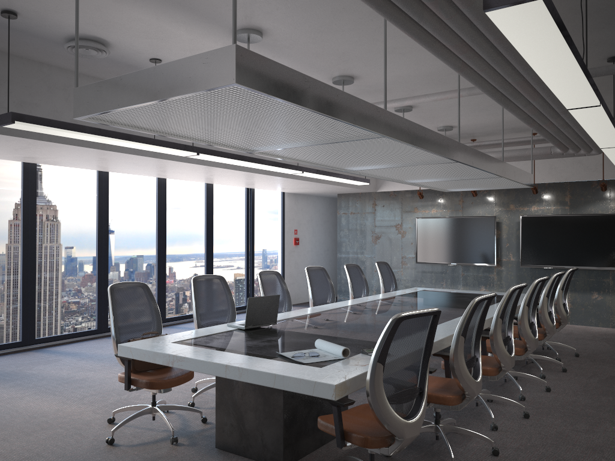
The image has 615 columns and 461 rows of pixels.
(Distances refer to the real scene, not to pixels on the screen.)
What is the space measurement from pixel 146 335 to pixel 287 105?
2.47 m

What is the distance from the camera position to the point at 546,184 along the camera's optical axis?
9.69 meters

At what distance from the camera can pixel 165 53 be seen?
5233 mm

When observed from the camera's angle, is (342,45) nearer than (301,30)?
No

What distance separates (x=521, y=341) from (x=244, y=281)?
21.3ft

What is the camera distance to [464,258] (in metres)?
10.4

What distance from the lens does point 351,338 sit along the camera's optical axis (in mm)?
4228

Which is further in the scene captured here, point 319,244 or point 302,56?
point 319,244

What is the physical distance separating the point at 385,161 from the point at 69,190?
16.3ft

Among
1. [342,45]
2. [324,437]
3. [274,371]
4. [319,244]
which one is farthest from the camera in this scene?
[319,244]

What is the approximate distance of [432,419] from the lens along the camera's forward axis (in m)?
4.52

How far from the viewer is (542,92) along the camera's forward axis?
15.1ft

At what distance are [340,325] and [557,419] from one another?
6.53ft

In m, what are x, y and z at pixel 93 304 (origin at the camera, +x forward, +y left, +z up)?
(8.15, 3.27, -1.13)

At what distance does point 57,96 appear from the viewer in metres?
5.65

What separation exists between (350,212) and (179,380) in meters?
8.22

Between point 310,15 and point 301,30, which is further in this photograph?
point 301,30

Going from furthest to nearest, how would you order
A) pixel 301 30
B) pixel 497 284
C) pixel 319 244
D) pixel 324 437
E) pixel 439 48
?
pixel 319 244
pixel 497 284
pixel 301 30
pixel 324 437
pixel 439 48

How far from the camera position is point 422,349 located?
10.3 feet

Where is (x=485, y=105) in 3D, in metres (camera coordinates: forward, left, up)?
(7.30, -2.44, 1.71)

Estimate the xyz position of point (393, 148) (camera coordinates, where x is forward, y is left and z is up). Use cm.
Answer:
(459, -74, 71)

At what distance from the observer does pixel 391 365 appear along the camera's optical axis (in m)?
2.97

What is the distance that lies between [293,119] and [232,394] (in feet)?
6.48
